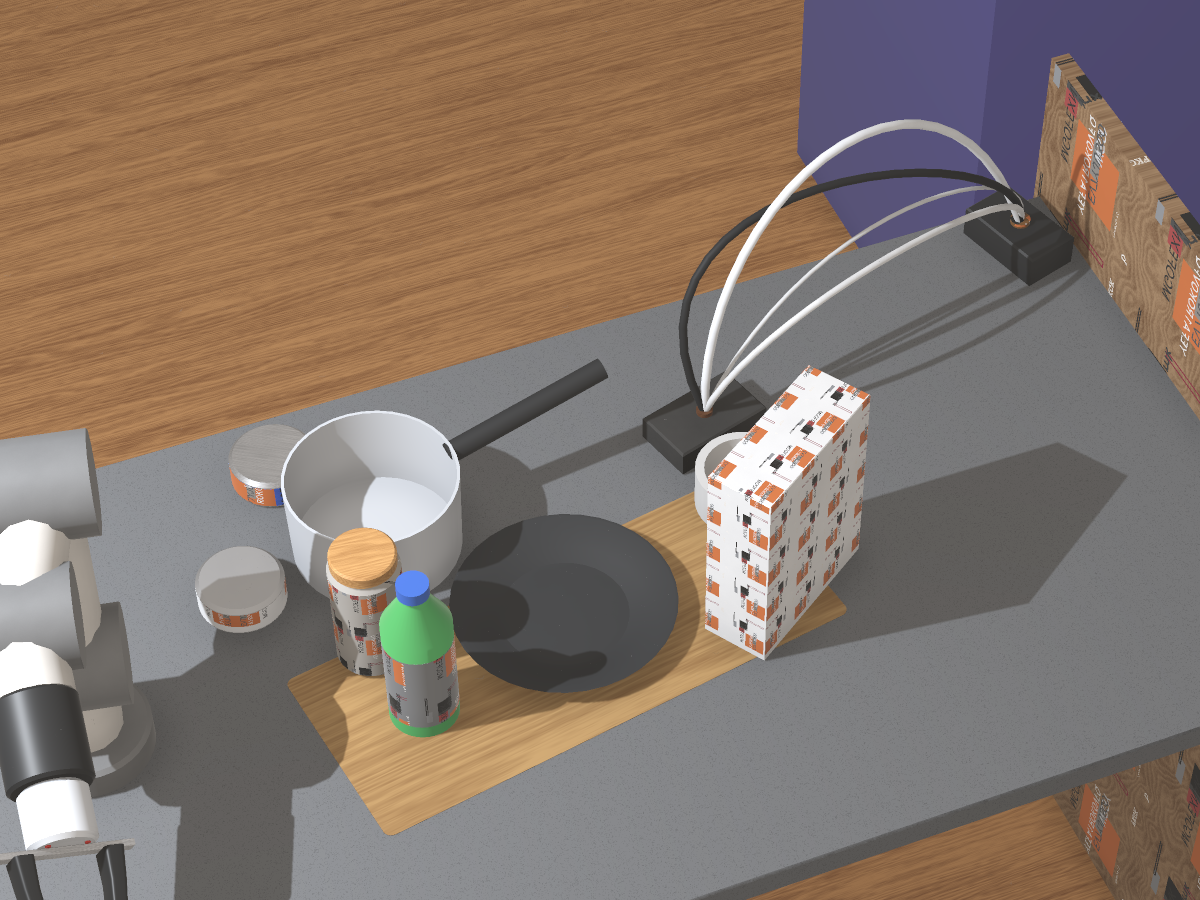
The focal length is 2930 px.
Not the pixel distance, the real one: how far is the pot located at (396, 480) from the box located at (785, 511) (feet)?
1.5 ft
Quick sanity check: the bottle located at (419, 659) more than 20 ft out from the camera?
no
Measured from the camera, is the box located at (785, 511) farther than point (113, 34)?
no
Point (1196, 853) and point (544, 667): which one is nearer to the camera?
point (544, 667)
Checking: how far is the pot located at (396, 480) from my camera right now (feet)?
9.5 ft
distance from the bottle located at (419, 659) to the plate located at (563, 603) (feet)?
0.7 ft
